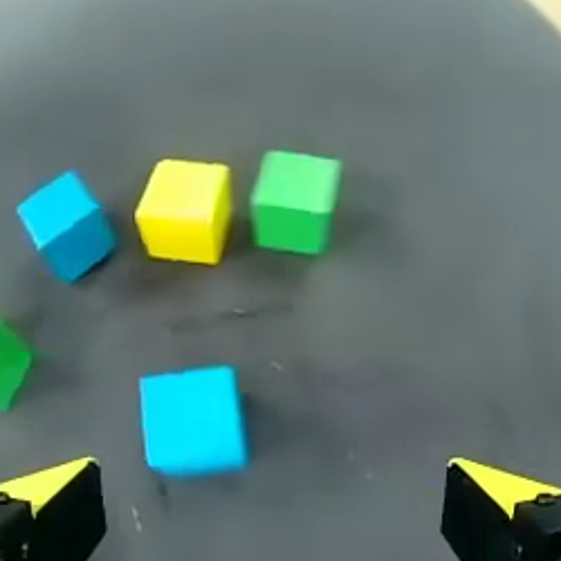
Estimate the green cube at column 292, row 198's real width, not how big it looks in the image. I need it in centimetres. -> 3.2 centimetres
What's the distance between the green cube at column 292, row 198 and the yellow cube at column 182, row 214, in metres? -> 0.043 metres
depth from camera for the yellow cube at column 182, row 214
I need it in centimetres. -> 17.6 centimetres
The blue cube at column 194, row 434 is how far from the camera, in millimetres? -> 140 millimetres
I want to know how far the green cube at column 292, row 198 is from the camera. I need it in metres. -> 0.181 metres
